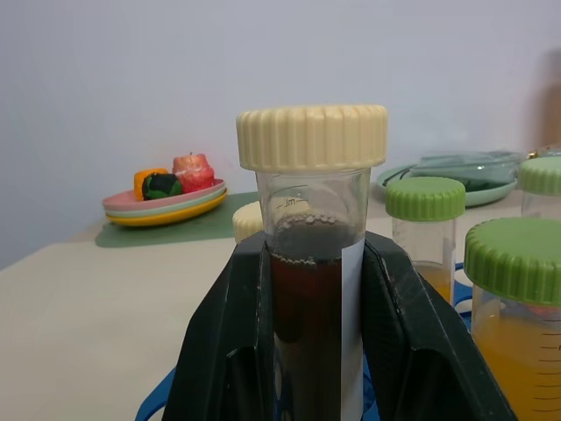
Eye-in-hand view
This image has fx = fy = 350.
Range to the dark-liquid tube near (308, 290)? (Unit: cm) I'd say 7.7 centimetres.
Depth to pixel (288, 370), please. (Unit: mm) Around 85 millimetres.
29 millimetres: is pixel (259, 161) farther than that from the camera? yep
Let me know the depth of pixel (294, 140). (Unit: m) Close to 0.067 metres.
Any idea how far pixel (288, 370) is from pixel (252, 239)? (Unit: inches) Estimated: 1.3 inches.
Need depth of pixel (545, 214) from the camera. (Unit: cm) Looks like 15.9 centimetres.
